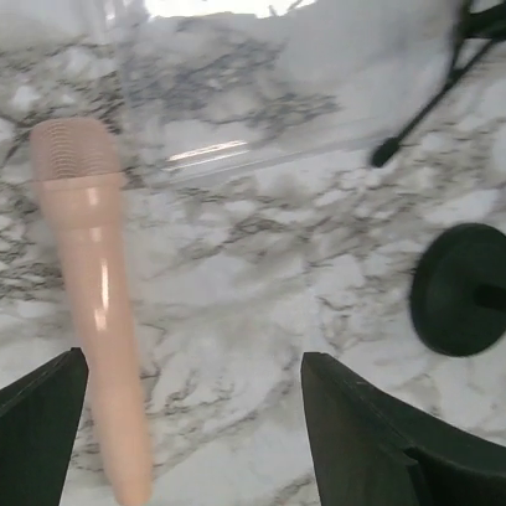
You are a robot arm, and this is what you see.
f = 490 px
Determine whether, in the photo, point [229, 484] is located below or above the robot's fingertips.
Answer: below
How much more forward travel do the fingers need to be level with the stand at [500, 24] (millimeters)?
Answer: 244 mm
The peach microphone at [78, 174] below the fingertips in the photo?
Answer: no
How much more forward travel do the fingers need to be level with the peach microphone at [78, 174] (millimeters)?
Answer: 122 mm
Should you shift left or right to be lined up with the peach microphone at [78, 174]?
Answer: left
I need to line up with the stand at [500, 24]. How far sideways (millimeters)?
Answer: right: 183 mm
